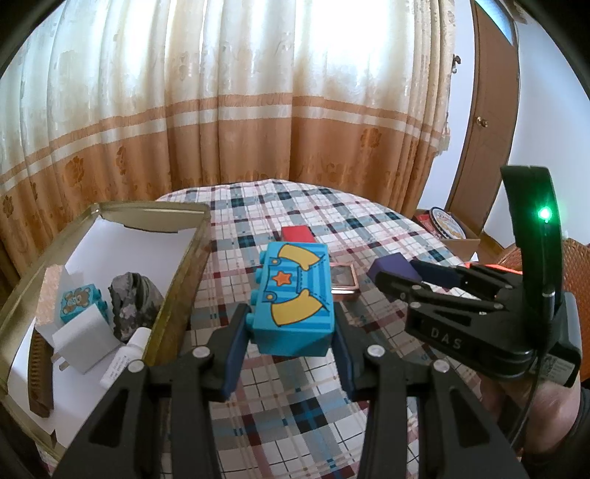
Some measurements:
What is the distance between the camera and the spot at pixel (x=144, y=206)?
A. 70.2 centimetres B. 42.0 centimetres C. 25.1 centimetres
C. 25.1 centimetres
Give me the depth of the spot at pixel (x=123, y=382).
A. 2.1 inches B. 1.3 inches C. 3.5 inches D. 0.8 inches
A. 2.1 inches
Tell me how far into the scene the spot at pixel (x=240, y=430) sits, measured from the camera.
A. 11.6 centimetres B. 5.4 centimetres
A. 11.6 centimetres
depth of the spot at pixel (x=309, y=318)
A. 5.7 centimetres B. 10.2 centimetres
B. 10.2 centimetres
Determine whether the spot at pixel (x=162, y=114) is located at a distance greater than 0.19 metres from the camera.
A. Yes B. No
A. Yes
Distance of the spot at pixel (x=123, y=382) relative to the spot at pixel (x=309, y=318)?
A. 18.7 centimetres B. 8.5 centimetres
B. 8.5 centimetres
